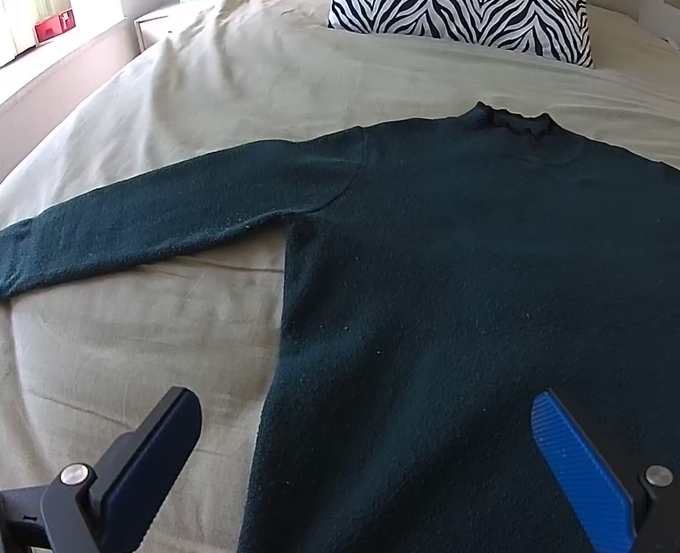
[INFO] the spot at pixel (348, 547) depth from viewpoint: 17 centimetres
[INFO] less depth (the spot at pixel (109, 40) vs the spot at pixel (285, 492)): the spot at pixel (285, 492)
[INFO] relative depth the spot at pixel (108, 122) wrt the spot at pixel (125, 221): 15 centimetres
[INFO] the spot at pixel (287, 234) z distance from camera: 31 centimetres
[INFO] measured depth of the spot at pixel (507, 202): 32 centimetres
